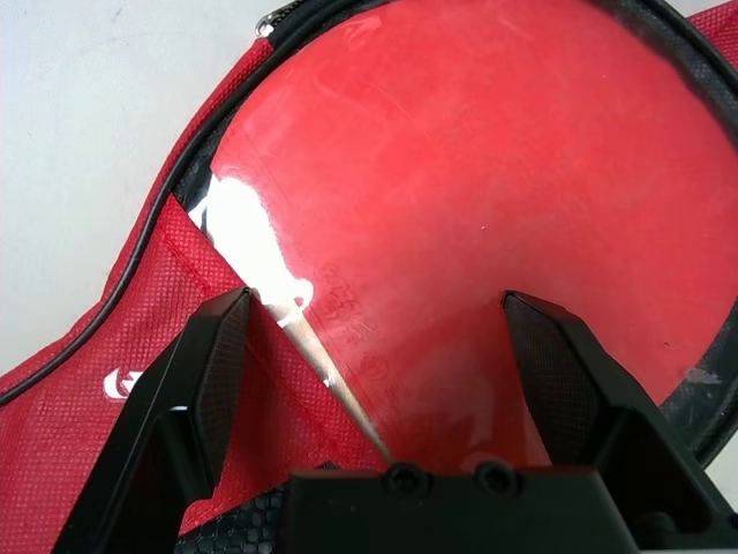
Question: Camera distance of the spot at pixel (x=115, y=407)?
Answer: approximately 0.133 metres

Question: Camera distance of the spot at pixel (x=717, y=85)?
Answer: approximately 0.153 metres

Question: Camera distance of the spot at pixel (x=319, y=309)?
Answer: approximately 0.132 metres

